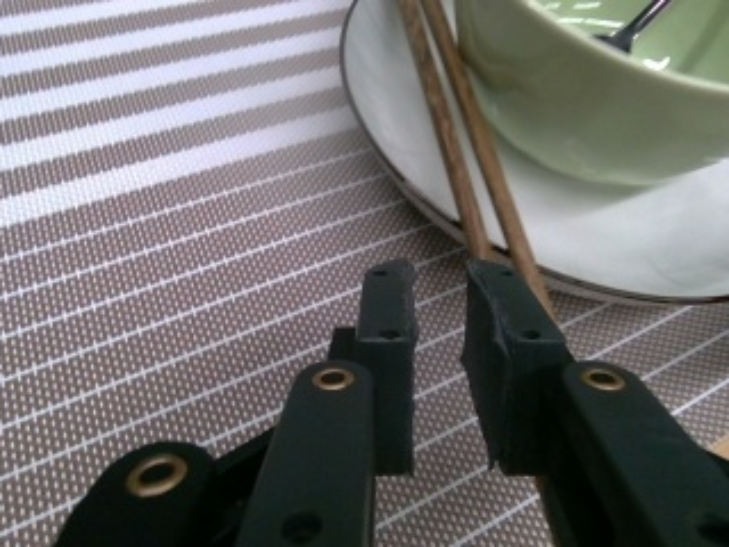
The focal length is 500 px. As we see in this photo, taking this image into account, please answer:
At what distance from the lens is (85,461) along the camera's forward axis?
12.9cm

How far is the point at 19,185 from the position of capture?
166 millimetres

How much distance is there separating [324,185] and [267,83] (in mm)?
54

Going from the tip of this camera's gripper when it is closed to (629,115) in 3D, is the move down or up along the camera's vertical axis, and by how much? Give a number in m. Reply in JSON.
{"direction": "up", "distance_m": 0.047}

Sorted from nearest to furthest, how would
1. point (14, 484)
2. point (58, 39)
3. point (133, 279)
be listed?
point (14, 484), point (133, 279), point (58, 39)

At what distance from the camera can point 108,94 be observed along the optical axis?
0.615 feet

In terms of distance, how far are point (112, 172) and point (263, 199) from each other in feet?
0.169

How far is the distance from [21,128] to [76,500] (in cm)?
12.8

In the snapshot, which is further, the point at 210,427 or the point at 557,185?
the point at 557,185

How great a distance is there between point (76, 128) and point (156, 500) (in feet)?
0.536

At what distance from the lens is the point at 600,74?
0.366ft

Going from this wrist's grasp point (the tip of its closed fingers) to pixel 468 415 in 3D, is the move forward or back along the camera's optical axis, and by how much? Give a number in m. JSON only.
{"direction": "forward", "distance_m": 0.028}

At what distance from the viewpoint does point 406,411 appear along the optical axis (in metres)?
0.079

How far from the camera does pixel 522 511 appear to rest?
0.425 ft

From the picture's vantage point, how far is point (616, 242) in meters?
0.164

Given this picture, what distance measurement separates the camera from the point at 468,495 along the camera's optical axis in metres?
0.131

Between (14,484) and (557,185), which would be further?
(557,185)

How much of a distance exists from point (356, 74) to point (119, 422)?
0.416ft

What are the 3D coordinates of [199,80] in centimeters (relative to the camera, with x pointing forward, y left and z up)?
(19.4, 6.3, 7.4)

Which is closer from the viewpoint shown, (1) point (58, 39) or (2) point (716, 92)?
(2) point (716, 92)

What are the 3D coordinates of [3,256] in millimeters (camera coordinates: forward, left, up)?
(154, 109, 5)

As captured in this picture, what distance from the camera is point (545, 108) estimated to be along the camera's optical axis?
132 millimetres

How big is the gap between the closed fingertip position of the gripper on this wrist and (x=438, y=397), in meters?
0.042

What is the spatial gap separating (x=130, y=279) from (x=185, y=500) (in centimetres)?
11.1

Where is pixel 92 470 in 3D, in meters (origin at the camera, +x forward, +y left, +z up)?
(0.128, 0.069, -0.050)

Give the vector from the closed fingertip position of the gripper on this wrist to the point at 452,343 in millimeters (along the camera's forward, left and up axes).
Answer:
(38, -11, -14)

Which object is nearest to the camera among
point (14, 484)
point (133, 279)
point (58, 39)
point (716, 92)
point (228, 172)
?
point (716, 92)
